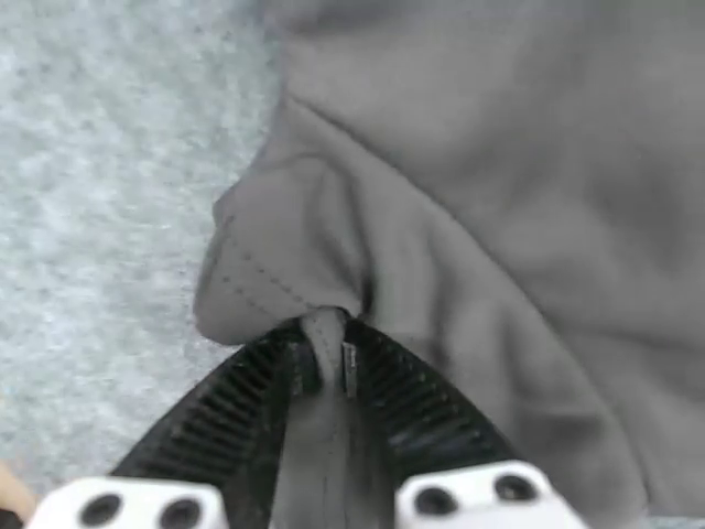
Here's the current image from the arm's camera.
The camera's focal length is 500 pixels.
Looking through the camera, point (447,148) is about 9.9 centimeters away.
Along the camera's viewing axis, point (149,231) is 10.8 centimeters out.
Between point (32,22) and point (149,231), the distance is 4.3 centimeters.
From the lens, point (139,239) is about 10.9 centimeters away.
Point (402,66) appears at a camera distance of 9.3 centimeters.
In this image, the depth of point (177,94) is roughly 9.5 centimeters.
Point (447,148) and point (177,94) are 5.3 centimeters apart.
